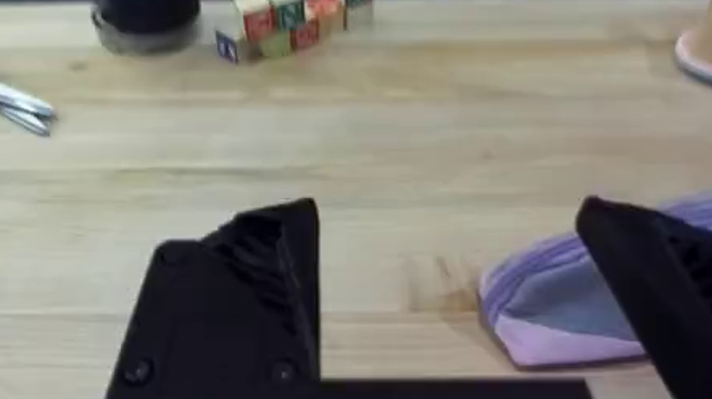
### Estimate how far the surface at (453, 132) lies from the surface at (587, 298) in the physical scene.
1) 0.14m
2) 0.22m
3) 0.09m
2

### Under 0.45m from the camera, the bag at pixel (575, 301)?
1) No
2) Yes
2

### How far apart are the surface at (600, 303) and the surface at (372, 49) in real space, point to point?
1) 0.73m
2) 0.36m
2

### I need to know which of the surface at (587, 298) and the surface at (627, 71) is farther from the camera.
1) the surface at (587, 298)
2) the surface at (627, 71)
2

### Tell me the distance between the camera and the surface at (372, 49).
1) 0.60m
2) 0.28m
1

### For this image, is the surface at (453, 132) less than 1m away from the camera?
1) No
2) Yes
2

